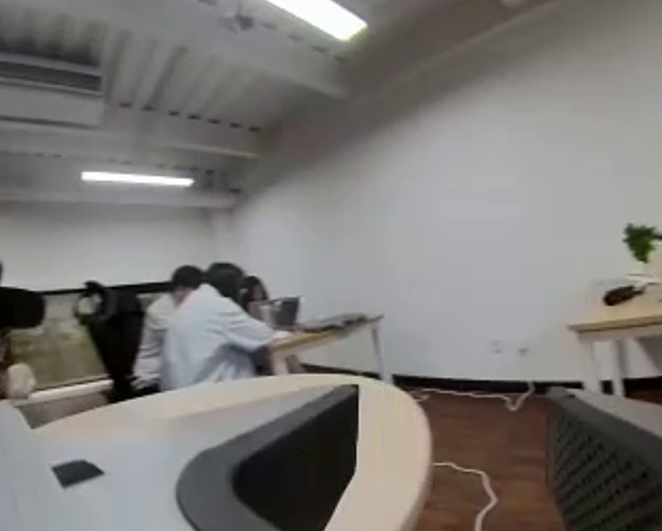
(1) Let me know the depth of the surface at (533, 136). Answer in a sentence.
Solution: That's 1.63 m.
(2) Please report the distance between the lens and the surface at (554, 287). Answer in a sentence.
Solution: It's 1.66 m away.
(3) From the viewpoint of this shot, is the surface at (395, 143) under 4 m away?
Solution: yes
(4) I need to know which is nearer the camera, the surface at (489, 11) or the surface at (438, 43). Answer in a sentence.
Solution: It's the surface at (489, 11).
